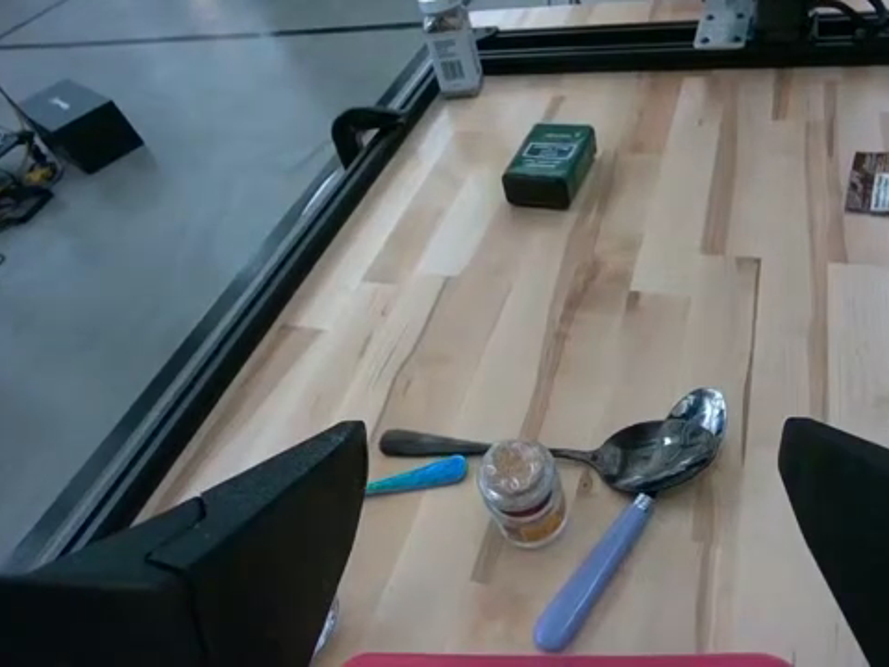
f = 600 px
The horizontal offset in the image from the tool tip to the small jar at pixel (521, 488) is 1.0cm left.
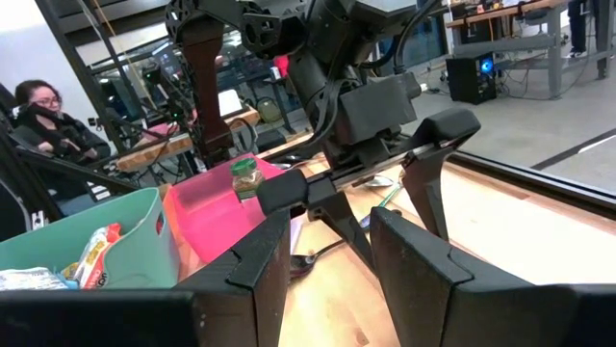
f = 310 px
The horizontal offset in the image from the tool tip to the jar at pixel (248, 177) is 10.8cm left.
